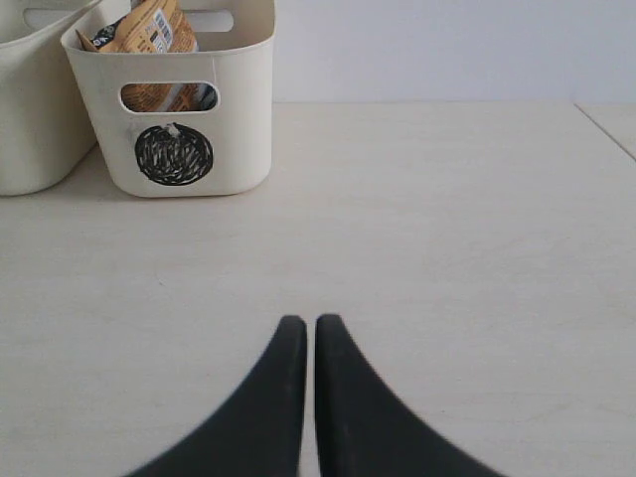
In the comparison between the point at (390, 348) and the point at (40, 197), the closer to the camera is the point at (390, 348).
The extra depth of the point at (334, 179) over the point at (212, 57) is 12.0 cm.
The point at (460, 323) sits 34.6 cm from the camera.
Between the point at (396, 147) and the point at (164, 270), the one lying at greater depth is the point at (396, 147).
